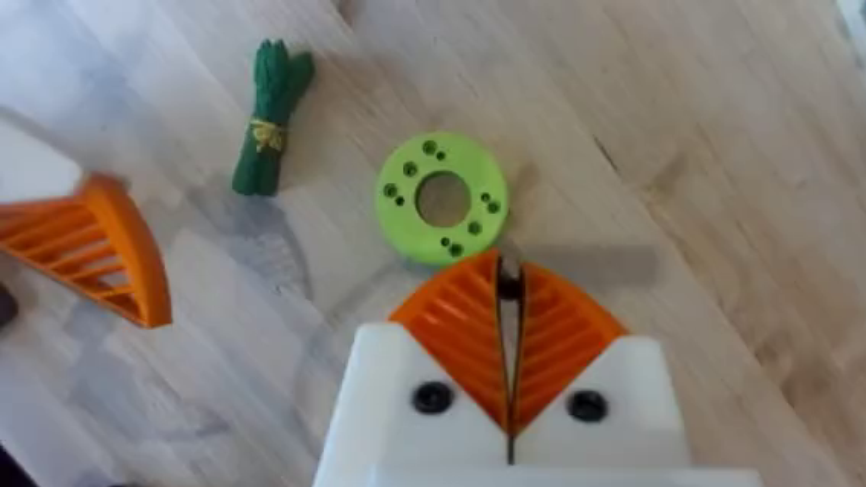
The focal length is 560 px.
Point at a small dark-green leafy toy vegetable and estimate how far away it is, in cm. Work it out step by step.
Position in the image: (271, 116)
Opposite edges: (260, 196), (287, 49)
Size in the image = √((287 - 260)² + (196 - 49)²) = 149 px
Physical size ≈ 9.6 cm
Depth = focal length × physical size / size in the image = 560 × 9.6 / 149 = 36.1 cm
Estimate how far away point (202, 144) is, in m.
0.376
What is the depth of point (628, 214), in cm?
40.2
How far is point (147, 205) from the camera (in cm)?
37.6
